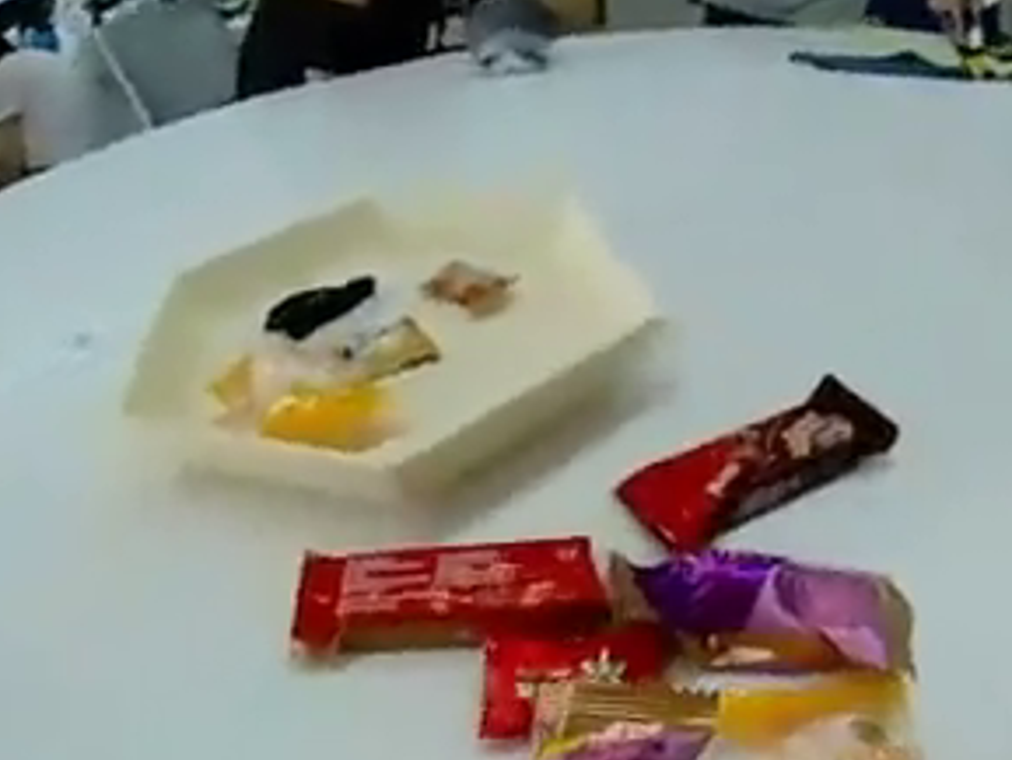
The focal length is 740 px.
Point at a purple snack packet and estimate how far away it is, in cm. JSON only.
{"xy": [754, 607], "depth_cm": 18.0}
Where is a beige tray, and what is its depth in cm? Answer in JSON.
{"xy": [449, 439], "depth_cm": 20.9}
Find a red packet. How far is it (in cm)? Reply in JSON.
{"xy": [404, 597], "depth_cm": 19.0}
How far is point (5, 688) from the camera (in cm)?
17.1
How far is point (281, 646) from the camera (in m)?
0.191
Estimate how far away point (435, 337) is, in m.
0.301
